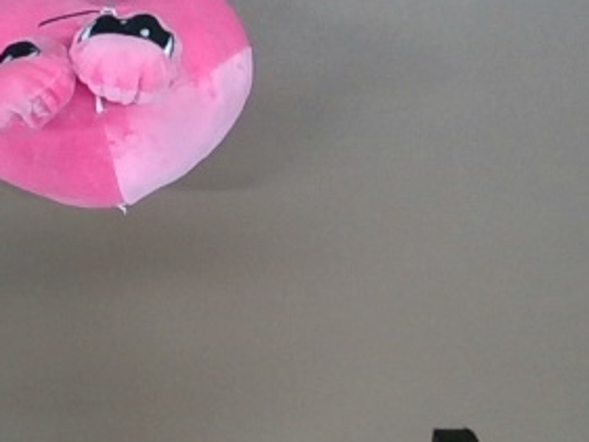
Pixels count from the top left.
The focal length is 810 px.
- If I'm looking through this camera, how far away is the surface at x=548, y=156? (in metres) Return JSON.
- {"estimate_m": 0.593}
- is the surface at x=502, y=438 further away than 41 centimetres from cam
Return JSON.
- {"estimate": true}
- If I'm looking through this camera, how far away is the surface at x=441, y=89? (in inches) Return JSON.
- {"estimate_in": 22.7}
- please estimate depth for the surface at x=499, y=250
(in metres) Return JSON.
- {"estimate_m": 0.611}
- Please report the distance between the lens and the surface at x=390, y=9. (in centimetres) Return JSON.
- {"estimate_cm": 55.9}
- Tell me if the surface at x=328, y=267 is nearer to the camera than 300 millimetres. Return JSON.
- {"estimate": false}
